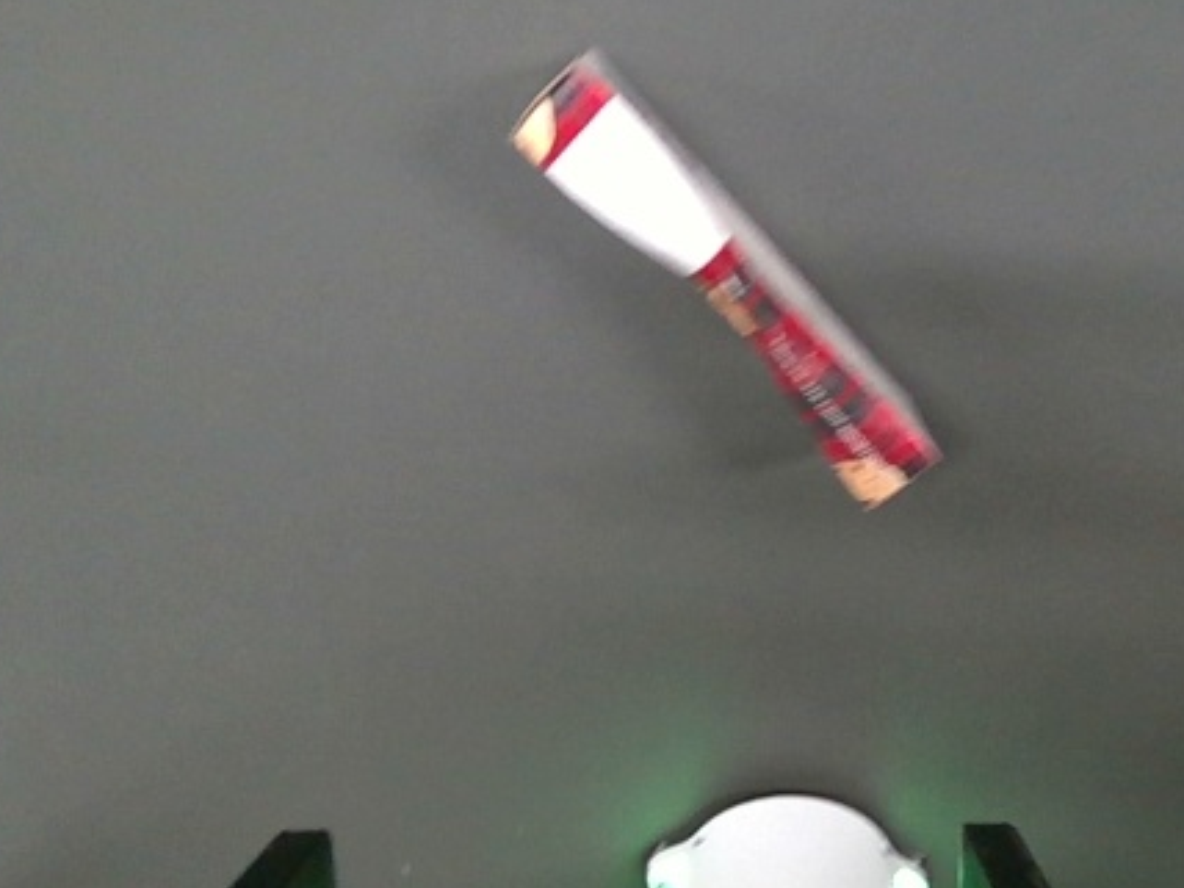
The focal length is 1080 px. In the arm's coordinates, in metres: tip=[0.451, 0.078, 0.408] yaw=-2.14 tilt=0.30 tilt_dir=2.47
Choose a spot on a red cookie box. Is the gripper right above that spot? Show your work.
Red cookie box: at (726, 280)
Going straight down, the gripper lands at: (710, 247)
Error right in the image ≈ 0.007 m
Error up in the image ≈ -0.015 m
Image right, in the arm's axes = (cos(yaw), sin(yaw)) = (cos(-2.14), sin(-2.14)) = (-0.539, -0.842)
Image up, in the arm's axes = (-sin(yaw), cos(yaw)) = (0.842, -0.539)
Move = error right * image right + error up * image up = 0.007 * (-0.539, -0.842) + (-0.015) * (0.842, -0.539) = (-0.016, 0.002) m
Target = tip + move = (0.451, 0.078) + (-0.016, 0.002) = (0.435, 0.080) m
Length of the move = sqrt((-0.016)^2 + 0.002^2) = 0.016 m
Lined up (within 0.02 m)? 0.016 < 0.02, so yes
